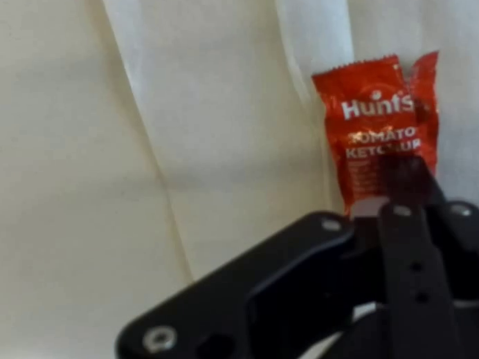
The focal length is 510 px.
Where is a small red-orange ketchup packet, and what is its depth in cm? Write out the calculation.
Position in the image: (382, 115)
Edge pixels: (329, 146), (437, 121)
Span in pixels = √((437 − 329)² + (146 − 121)²) = 111 px
True span ≈ 3.6 cm
Distance from the camera = focal length × true span ÷ span in pixels = 510 × 3.6 ÷ 111 = 16.5 cm
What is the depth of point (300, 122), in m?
0.172
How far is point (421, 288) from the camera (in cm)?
9.2
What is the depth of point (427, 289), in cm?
9.1
